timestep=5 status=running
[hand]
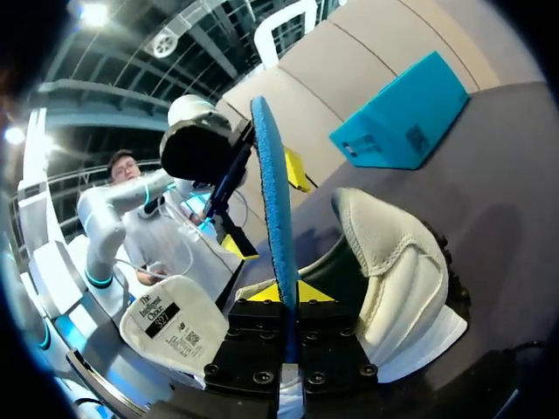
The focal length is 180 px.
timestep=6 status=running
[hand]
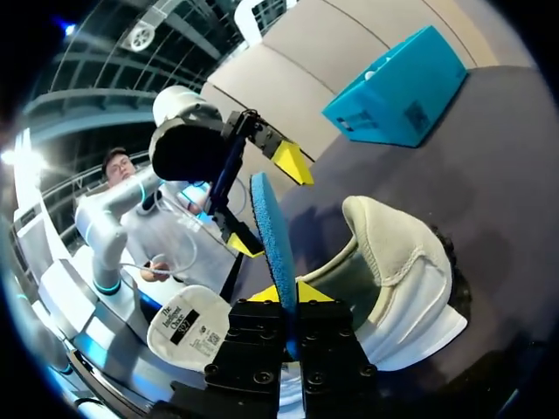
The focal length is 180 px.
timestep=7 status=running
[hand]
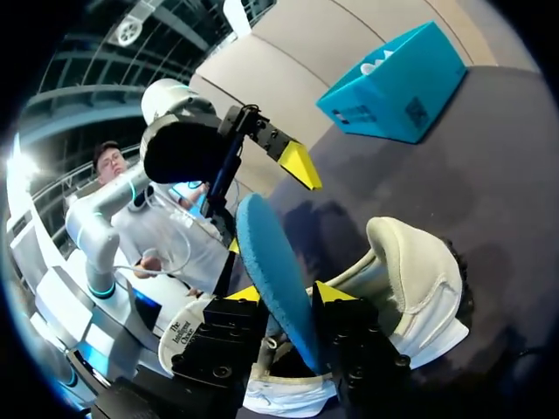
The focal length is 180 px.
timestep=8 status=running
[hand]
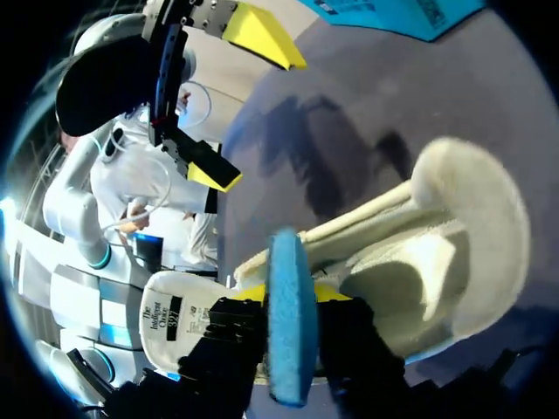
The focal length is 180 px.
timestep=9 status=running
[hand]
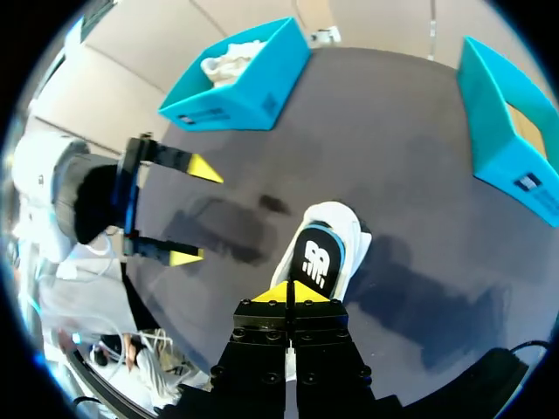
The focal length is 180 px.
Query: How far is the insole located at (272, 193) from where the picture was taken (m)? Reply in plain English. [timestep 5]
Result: That's 0.086 m.
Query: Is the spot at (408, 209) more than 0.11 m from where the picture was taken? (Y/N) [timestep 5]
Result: Y
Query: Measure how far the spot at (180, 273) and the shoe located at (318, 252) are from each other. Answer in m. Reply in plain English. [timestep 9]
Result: 0.390 m
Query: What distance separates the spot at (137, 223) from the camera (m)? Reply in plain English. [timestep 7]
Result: Looks like 0.623 m.
